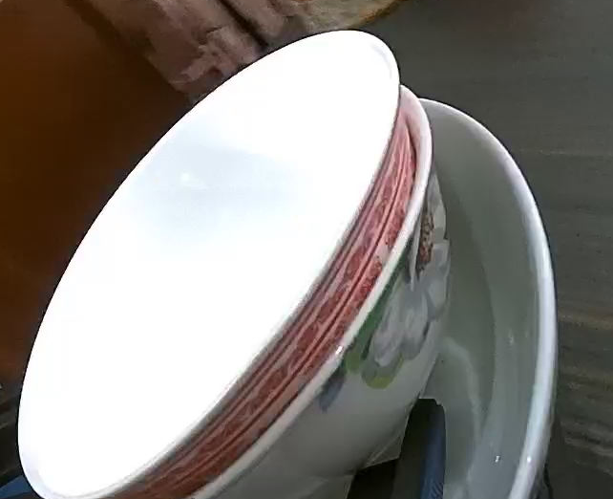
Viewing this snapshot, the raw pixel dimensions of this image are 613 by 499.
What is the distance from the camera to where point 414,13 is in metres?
0.406

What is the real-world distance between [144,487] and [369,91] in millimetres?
81

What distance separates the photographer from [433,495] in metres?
0.085

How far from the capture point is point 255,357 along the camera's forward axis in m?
0.078

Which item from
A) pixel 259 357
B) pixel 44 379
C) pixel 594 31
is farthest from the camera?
pixel 594 31

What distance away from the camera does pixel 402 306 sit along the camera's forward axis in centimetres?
8.9

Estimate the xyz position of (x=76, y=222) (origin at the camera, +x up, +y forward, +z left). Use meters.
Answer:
(0.048, 0.982, 0.410)

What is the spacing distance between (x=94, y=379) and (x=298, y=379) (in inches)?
2.90

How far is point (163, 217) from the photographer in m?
0.152

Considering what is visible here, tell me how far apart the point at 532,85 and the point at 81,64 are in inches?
34.00

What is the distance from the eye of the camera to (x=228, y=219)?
5.54 inches

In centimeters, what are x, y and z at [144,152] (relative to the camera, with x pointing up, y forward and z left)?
(16.9, 101.8, 29.6)

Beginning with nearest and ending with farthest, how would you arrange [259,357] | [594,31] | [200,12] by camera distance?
[259,357] → [594,31] → [200,12]

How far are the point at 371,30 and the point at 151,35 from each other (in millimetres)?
566

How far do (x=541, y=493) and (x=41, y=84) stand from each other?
1008mm

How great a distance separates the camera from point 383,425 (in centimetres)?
9.2

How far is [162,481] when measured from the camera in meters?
0.084

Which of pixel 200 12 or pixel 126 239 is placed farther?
pixel 200 12

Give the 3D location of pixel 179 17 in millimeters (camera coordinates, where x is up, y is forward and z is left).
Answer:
(340, 829, 209)

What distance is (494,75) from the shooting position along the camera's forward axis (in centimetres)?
29.3

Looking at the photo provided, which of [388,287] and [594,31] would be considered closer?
[388,287]

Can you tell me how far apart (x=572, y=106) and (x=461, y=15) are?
0.150 m

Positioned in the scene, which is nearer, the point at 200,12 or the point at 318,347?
the point at 318,347
